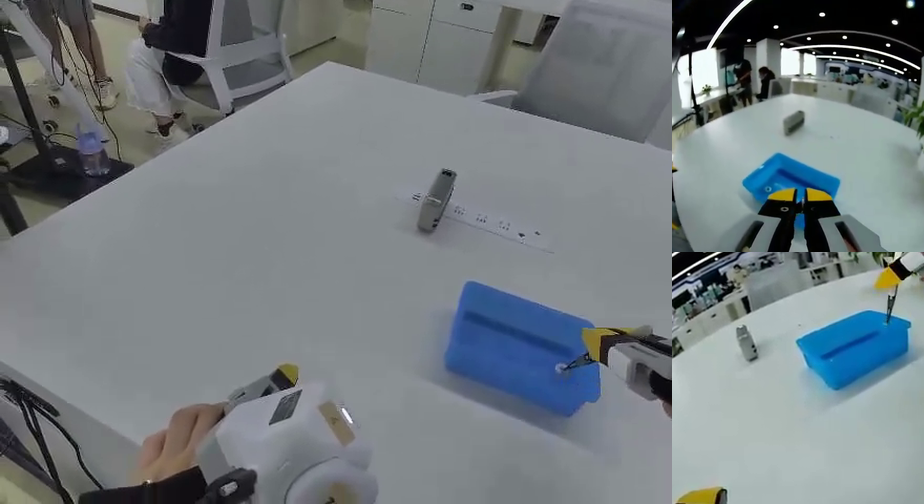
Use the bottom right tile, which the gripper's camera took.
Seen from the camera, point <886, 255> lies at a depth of 59 centimetres.
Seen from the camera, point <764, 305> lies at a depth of 156 centimetres.
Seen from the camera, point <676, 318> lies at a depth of 459 centimetres.
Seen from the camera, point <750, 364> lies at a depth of 49 centimetres.
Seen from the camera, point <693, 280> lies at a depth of 451 centimetres.
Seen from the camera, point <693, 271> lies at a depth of 444 centimetres.
